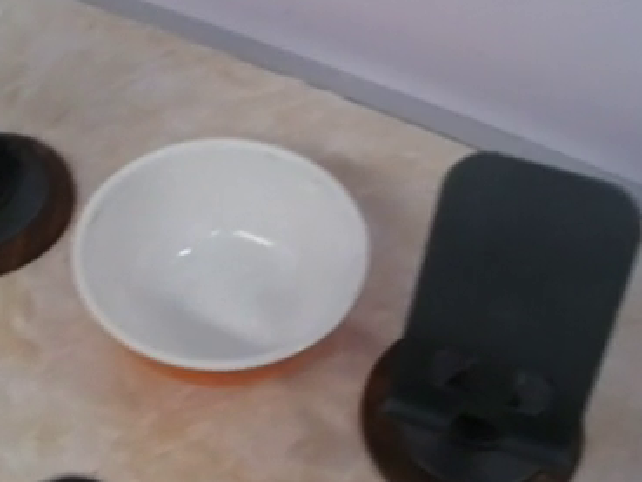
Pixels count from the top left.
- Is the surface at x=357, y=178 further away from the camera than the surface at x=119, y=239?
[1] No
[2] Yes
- 2
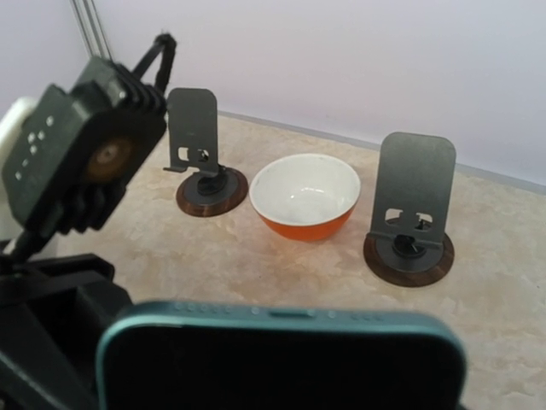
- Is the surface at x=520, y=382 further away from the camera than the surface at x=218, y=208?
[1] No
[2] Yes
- 1
